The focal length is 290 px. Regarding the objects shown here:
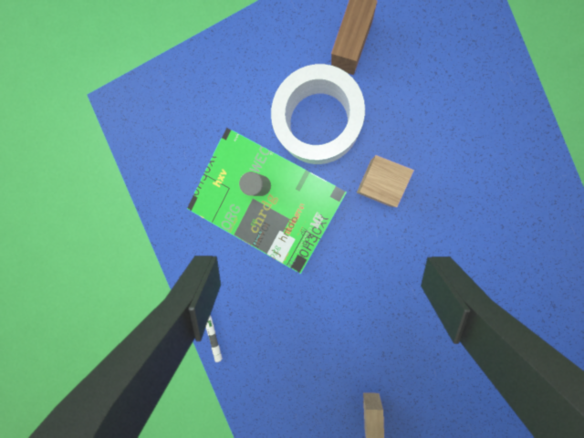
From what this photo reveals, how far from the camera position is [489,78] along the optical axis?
1.181ft

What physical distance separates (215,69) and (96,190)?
123.2 centimetres

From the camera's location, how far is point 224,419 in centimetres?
134.0

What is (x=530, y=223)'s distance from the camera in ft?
1.20

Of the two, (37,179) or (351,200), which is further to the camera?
(37,179)

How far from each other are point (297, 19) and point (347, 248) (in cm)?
30.8

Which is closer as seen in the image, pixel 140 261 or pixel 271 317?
pixel 271 317

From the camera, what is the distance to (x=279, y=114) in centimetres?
34.9

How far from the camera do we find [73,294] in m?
1.40

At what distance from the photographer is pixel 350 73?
378 millimetres

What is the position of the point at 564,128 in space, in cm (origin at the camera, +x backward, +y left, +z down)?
(-108.0, -99.9, -33.3)

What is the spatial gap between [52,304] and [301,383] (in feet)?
5.08

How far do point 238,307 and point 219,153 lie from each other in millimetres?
219

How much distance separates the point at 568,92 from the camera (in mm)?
1071

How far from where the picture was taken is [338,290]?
0.40 metres

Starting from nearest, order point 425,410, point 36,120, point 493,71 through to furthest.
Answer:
point 493,71
point 425,410
point 36,120

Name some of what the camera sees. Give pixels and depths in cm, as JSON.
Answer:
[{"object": "pen", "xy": [213, 340], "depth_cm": 42.1}, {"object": "cylinder", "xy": [255, 184], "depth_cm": 34.3}, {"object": "book", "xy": [273, 214], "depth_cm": 39.5}, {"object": "block", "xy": [384, 181], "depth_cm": 34.0}]

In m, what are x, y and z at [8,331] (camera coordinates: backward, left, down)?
(-1.462, 1.406, 0.559)
